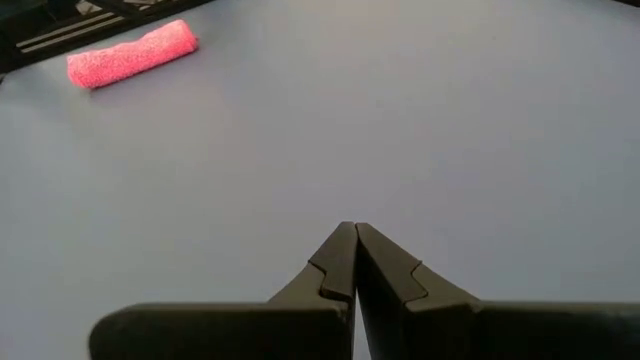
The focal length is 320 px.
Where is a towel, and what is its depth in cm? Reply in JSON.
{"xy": [98, 66], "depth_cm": 40.1}
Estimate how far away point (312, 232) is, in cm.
18.7
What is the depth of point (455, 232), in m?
0.165
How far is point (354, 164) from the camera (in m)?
0.218
